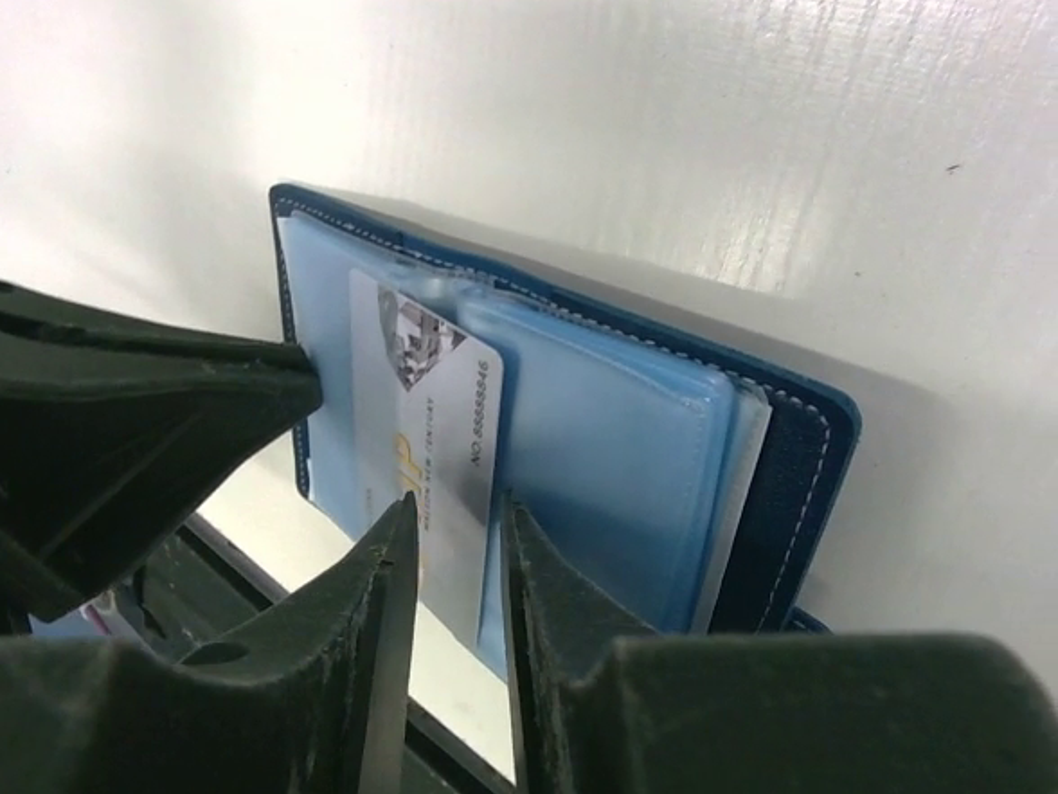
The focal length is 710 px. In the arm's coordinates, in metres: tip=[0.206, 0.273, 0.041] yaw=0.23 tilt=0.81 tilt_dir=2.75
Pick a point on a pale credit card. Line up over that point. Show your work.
Pale credit card: pixel (429, 382)
Spot straight below the gripper: (485, 499)
Offset right in the picture ≈ -0.016 m
Offset up in the picture ≈ 0.023 m
Picture right, in the arm's axes = (cos(yaw), sin(yaw)) = (cos(0.23), sin(0.23)) = (0.974, 0.228)
Picture up, in the arm's axes = (-sin(yaw), cos(yaw)) = (-0.228, 0.974)
Move = offset right × picture right + offset up × picture up = -0.016 × (0.974, 0.228) + 0.023 × (-0.228, 0.974) = (-0.021, 0.019) m
Target = tip + move = (0.206, 0.273) + (-0.021, 0.019) = (0.185, 0.292) m
Length of the move = √((-0.021)² + 0.019²) = 0.028 m
Lined up before moving (within 0.02 m)? 0.028 ≥ 0.02, so no
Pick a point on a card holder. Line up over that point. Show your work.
Card holder: pixel (812, 433)
Spot straight below the gripper: (485, 499)
Offset right in the picture ≈ 0.062 m
Offset up in the picture ≈ 0.031 m
Picture right, in the arm's axes = (cos(yaw), sin(yaw)) = (cos(0.23), sin(0.23)) = (0.974, 0.228)
Picture up, in the arm's axes = (-sin(yaw), cos(yaw)) = (-0.228, 0.974)
Move = offset right × picture right + offset up × picture up = 0.062 × (0.974, 0.228) + 0.031 × (-0.228, 0.974) = (0.053, 0.044) m
Target = tip + move = (0.206, 0.273) + (0.053, 0.044) = (0.259, 0.317) m
Length of the move = √(0.053² + 0.044²) = 0.069 m
Lined up before moving (within 0.02 m)? 0.069 ≥ 0.02, so no
